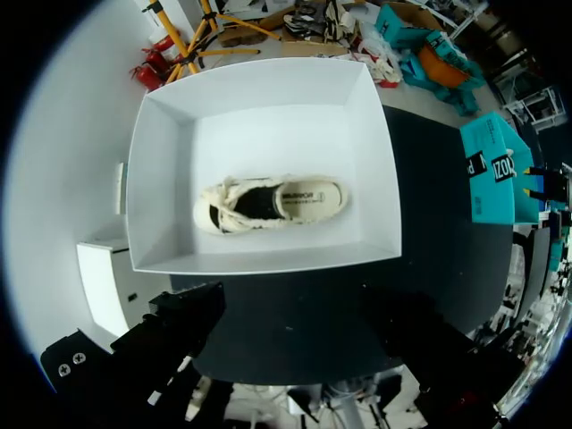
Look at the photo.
i need the depth for the spot at pixel (247, 249)
In metres, please. Digits only.
=> 0.340
i need the depth for the spot at pixel (163, 305)
In metres, please. Digits only.
=> 0.061
i need the depth for the spot at pixel (256, 111)
In metres, please. Digits only.
=> 0.338
i need the depth for the spot at pixel (302, 357)
In metres, please. Digits only.
=> 0.346
i need the depth for the spot at pixel (407, 161)
In metres, please. Digits only.
=> 0.346
i need the depth for the spot at pixel (256, 70)
In metres, please. Digits only.
=> 0.220
